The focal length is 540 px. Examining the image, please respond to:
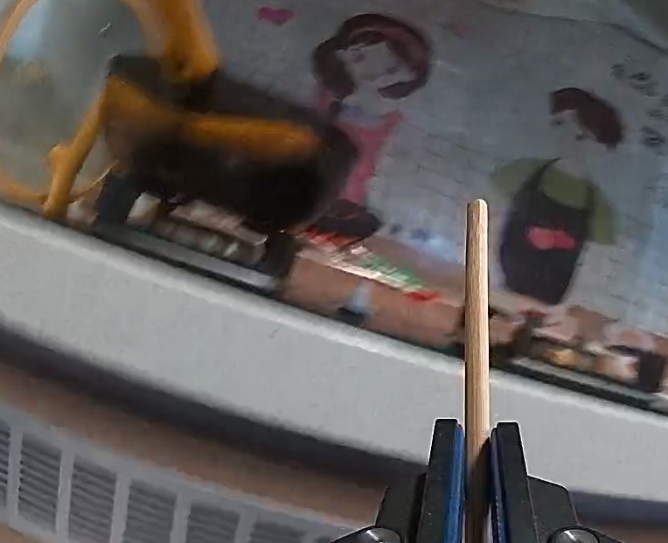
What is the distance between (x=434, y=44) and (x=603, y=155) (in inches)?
14.56

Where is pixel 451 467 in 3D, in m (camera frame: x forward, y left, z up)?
(0.096, -0.021, -0.038)

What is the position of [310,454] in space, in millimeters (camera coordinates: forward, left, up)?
(287, 16, -100)

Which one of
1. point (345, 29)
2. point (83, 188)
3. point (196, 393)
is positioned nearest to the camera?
point (196, 393)

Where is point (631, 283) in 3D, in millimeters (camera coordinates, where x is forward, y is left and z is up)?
(882, -544, -20)

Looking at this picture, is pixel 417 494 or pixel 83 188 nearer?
pixel 417 494

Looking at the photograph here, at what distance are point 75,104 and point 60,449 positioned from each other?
0.585 meters

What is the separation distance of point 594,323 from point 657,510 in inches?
25.03

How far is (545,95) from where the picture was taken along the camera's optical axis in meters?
0.875

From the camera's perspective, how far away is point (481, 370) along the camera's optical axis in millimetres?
124

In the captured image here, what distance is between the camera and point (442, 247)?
0.867 m

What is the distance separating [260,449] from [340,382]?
0.218 feet

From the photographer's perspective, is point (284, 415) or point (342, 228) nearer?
point (284, 415)

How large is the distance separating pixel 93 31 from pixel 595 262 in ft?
2.958

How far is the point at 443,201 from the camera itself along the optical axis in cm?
86.8

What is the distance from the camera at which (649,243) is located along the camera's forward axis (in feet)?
2.899

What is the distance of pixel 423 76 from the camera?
0.866 meters

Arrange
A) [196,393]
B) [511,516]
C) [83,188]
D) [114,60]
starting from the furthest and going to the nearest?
[83,188], [114,60], [196,393], [511,516]

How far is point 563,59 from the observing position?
87.6 cm

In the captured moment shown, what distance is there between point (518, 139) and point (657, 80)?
1.162 ft

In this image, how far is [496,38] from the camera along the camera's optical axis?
0.871 metres

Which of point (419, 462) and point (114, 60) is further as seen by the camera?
point (114, 60)

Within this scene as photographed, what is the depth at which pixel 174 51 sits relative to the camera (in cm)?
37.2
